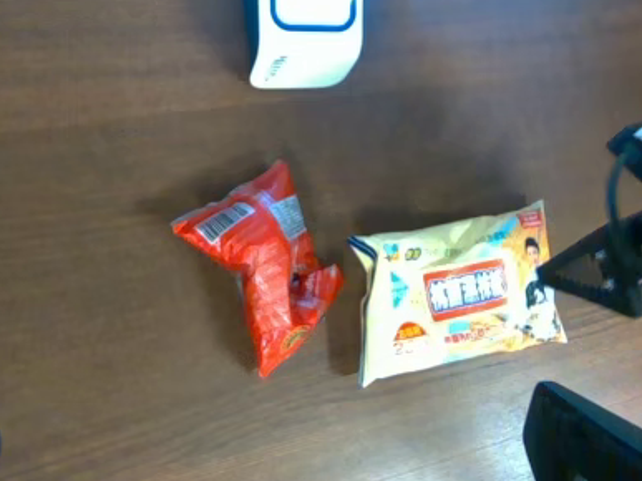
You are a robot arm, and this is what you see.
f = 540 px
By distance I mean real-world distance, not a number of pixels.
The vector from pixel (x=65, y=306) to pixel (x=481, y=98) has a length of 443 millimeters.
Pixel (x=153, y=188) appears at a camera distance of 433 millimeters.
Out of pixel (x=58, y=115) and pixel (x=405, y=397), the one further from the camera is pixel (x=405, y=397).
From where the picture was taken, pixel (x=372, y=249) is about 450 millimeters away.
